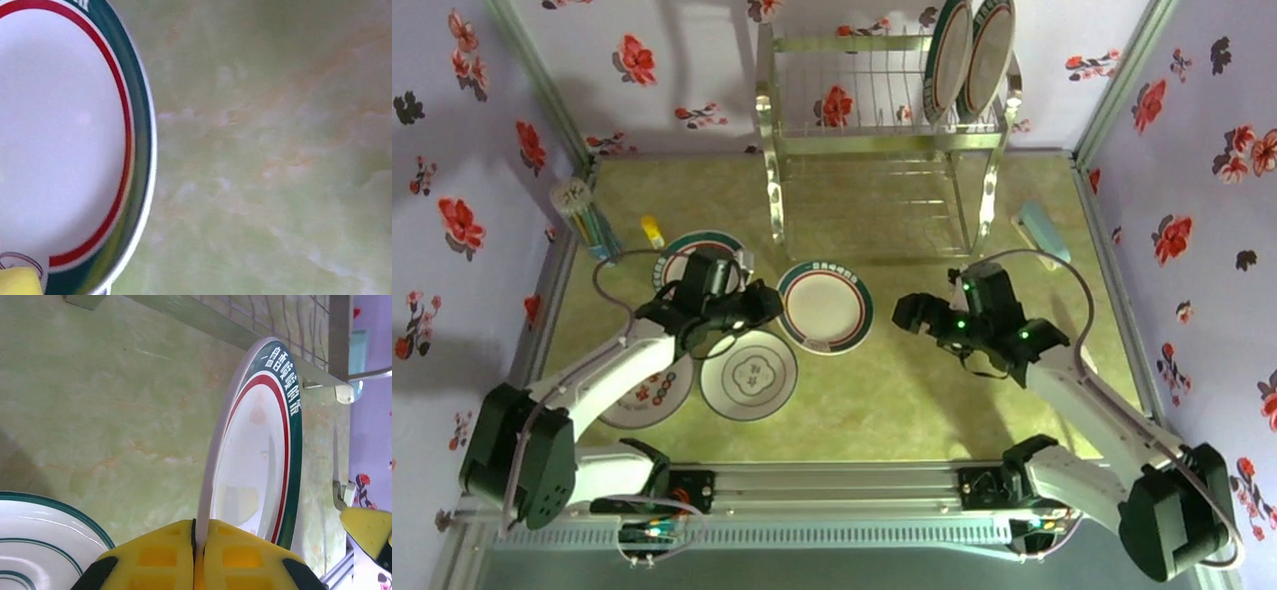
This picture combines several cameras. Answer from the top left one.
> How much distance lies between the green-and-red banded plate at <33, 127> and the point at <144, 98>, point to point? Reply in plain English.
The green-and-red banded plate at <33, 127> and the point at <144, 98> are 9.0cm apart.
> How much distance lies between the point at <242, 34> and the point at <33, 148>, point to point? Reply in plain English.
The point at <242, 34> and the point at <33, 148> are 13.6cm apart.
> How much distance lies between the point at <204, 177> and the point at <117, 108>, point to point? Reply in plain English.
The point at <204, 177> and the point at <117, 108> are 9.6cm apart.
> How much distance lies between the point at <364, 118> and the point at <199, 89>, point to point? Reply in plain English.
The point at <364, 118> and the point at <199, 89> are 10.9cm apart.
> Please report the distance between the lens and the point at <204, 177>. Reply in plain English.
The point at <204, 177> has a depth from the camera of 26.2cm.
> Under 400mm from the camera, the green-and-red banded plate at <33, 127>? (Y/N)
Y
